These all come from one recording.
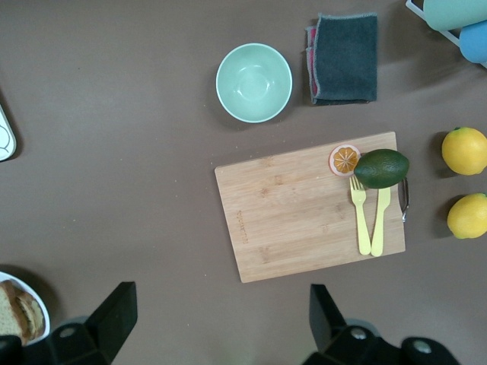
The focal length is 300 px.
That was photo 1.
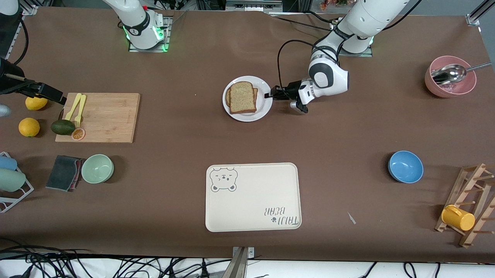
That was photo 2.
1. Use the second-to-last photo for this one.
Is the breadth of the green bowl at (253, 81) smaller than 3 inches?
No
